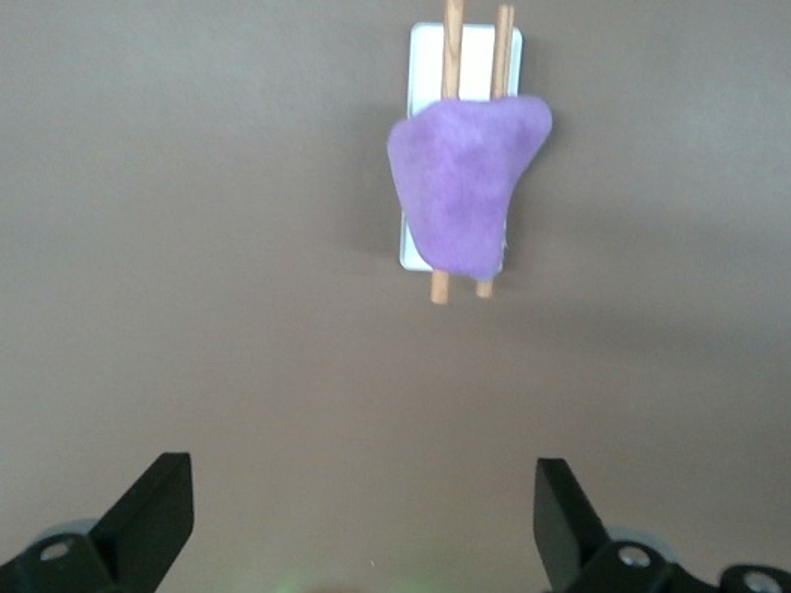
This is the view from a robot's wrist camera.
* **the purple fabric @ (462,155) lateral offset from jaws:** right: 0.057 m
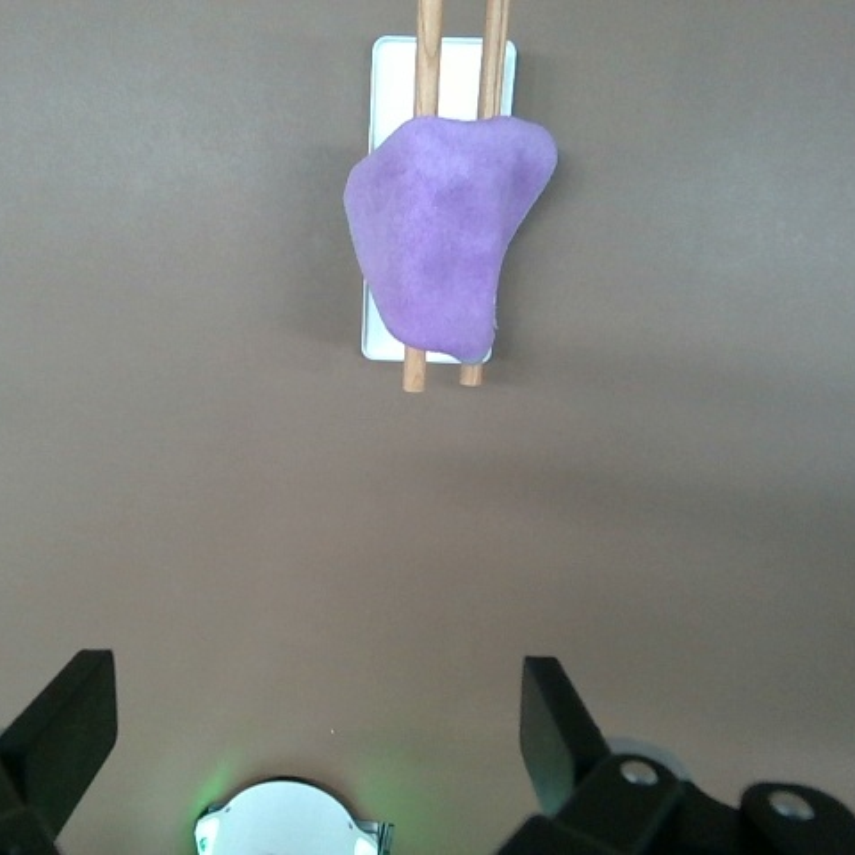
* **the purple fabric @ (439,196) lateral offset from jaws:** right: 0.055 m
